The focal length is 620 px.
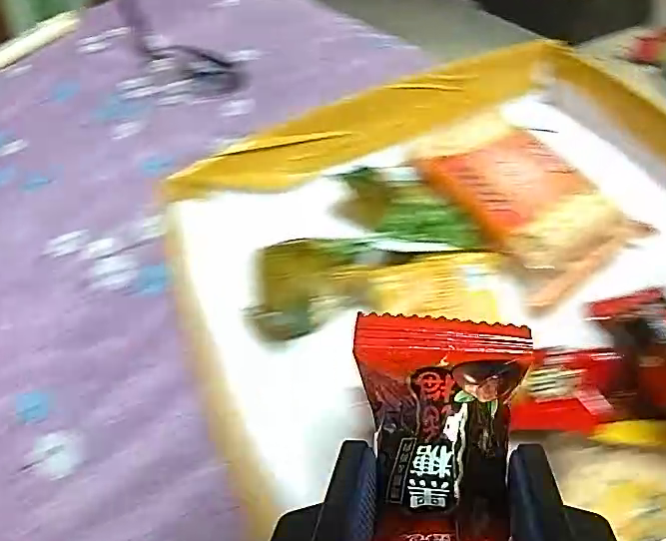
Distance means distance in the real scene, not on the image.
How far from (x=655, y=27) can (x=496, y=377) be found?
96.77 inches

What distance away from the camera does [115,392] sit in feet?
0.86

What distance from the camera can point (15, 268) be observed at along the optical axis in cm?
33.6

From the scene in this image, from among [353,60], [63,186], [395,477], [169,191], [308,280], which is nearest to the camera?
[395,477]

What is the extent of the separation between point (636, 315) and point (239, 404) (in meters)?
0.16

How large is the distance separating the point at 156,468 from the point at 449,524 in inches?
6.21

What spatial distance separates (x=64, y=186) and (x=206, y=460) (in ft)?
0.80

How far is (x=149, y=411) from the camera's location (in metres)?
0.25

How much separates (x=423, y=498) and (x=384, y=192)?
17.5 centimetres

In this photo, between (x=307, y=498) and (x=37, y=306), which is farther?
(x=37, y=306)

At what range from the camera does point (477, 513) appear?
0.352 feet

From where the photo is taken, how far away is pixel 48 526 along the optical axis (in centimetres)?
21.7

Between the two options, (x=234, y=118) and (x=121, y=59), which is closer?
(x=234, y=118)

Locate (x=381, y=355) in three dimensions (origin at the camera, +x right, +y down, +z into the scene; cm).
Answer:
(1.0, 1.7, 12.4)

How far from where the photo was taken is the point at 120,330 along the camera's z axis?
0.29 metres

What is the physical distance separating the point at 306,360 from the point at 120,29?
1.544ft

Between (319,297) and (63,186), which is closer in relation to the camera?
(319,297)

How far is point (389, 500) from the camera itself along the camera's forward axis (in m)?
0.11

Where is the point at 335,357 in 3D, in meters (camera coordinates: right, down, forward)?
(0.001, 0.036, 0.250)

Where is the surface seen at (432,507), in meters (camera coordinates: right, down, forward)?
(0.018, 0.045, 0.108)

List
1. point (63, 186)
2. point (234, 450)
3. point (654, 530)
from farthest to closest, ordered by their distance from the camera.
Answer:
1. point (63, 186)
2. point (234, 450)
3. point (654, 530)

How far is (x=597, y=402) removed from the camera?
0.598ft

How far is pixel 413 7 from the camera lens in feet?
7.73
